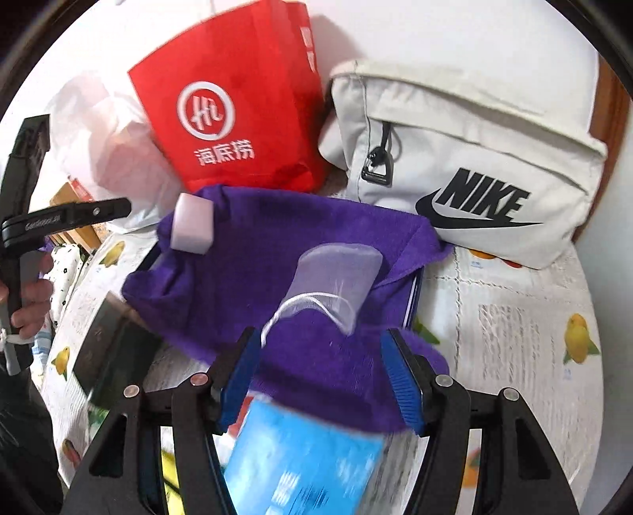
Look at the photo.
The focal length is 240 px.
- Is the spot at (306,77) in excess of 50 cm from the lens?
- no
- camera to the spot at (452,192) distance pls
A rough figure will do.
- 19 cm
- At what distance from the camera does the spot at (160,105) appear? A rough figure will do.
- 22 cm
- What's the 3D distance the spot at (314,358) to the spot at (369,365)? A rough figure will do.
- 5 cm
